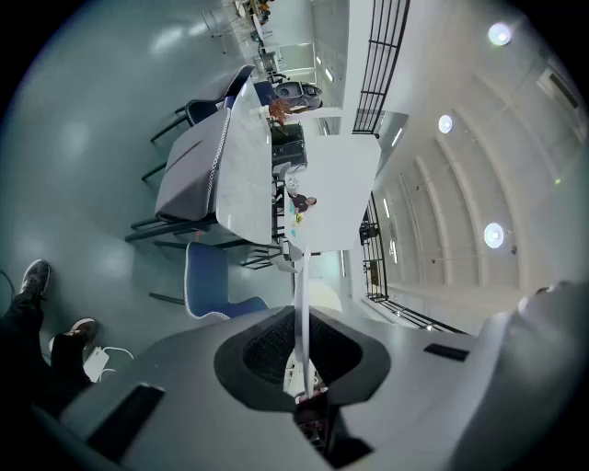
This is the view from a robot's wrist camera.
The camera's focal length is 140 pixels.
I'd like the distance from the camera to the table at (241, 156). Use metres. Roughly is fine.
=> 0.6 m.
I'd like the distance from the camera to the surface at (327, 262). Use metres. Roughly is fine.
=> 5.2 m.
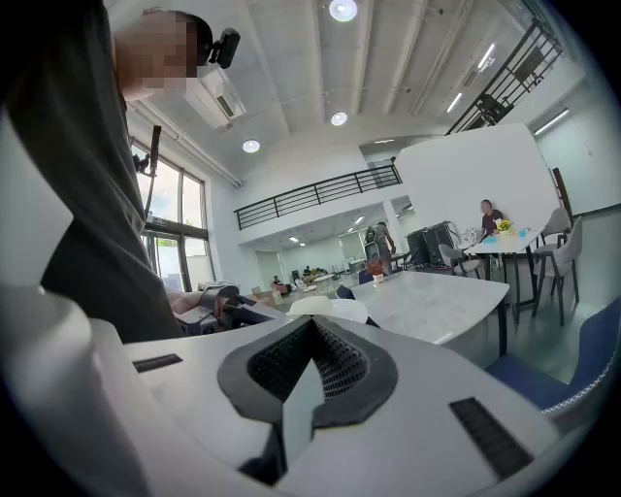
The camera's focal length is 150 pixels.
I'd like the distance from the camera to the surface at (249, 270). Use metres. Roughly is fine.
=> 5.0 m.
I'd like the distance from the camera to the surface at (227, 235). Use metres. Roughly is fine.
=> 4.3 m.
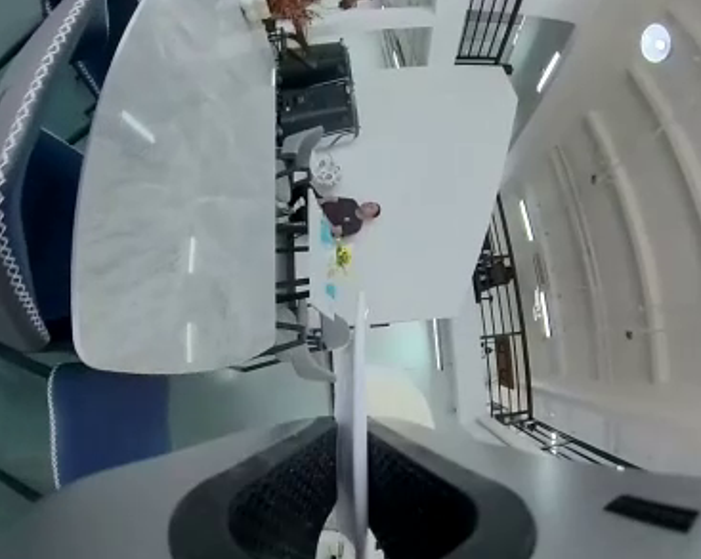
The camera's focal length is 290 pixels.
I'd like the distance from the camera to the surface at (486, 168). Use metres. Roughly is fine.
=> 3.6 m.
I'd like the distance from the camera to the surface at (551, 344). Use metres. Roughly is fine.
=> 6.1 m.
